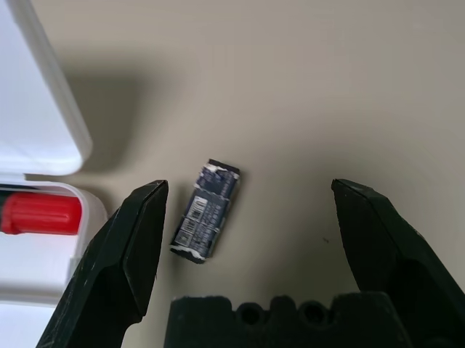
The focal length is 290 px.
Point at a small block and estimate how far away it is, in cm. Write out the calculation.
Location: (205, 210)
Edges: (187, 259), (225, 164)
Apparent size = sqrt((225 - 187)^2 + (259 - 164)^2) = 102 px
Actual size ≈ 4.3 cm
Depth = focal length * actual size / apparent size = 290 * 4.3 / 102 = 12.2 cm
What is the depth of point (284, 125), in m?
0.14
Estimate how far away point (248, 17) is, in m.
0.17
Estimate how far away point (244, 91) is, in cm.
15.2
